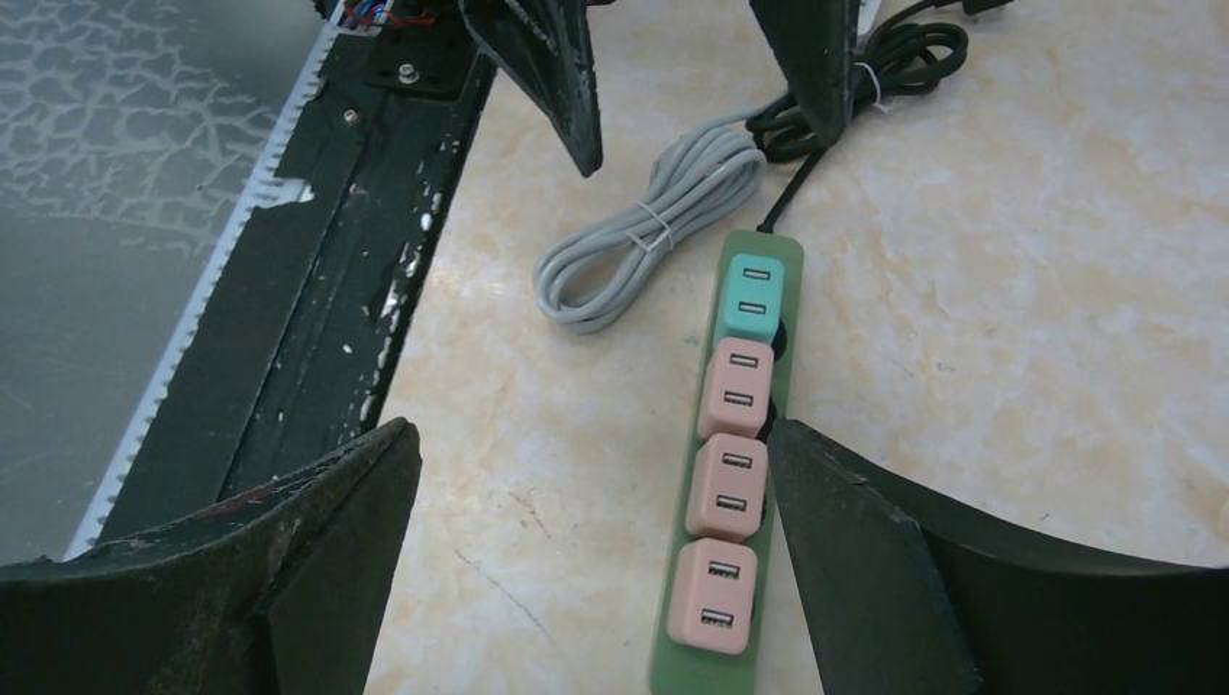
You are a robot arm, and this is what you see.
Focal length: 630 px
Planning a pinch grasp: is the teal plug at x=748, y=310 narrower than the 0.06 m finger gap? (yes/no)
yes
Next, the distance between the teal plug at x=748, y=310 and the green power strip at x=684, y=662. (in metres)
Close to 0.161 m.
